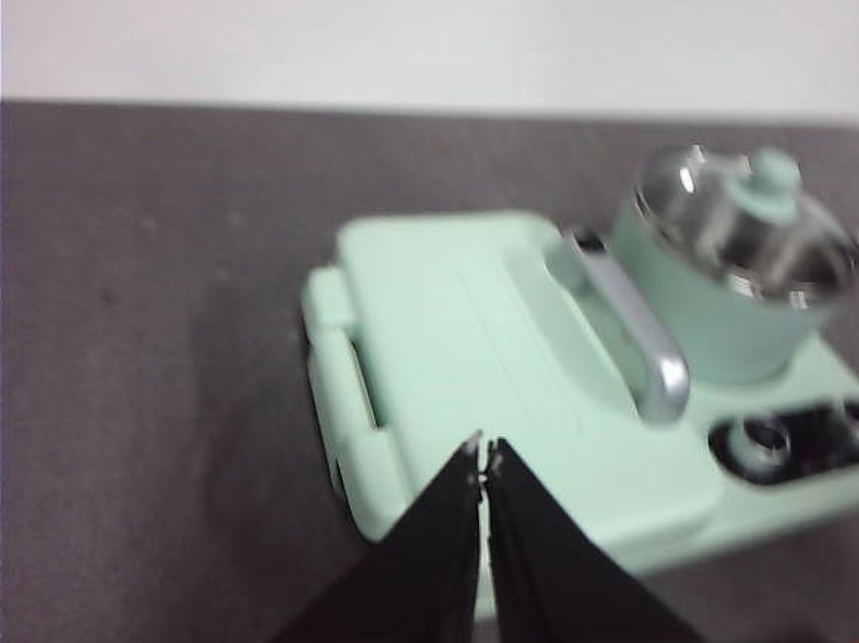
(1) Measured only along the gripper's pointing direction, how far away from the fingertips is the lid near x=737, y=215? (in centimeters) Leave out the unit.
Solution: 32.5
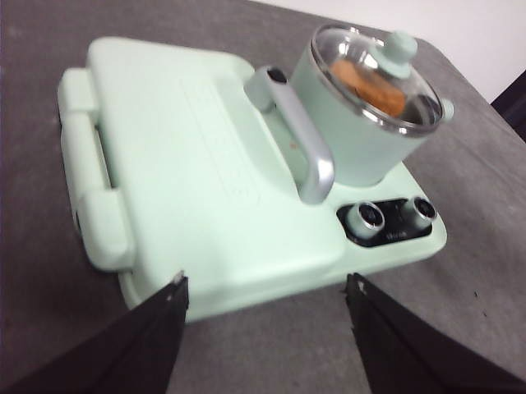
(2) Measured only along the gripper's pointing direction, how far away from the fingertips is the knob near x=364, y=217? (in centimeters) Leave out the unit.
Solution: 21.6
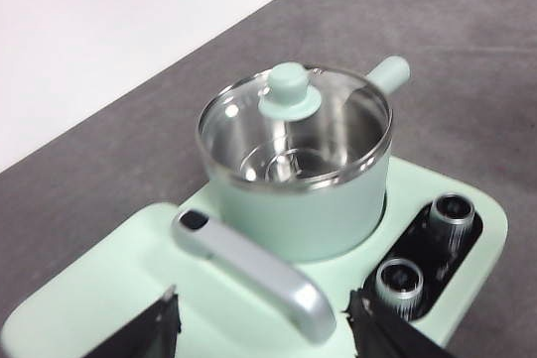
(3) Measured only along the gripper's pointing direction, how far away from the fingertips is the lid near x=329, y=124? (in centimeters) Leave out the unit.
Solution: 26.9
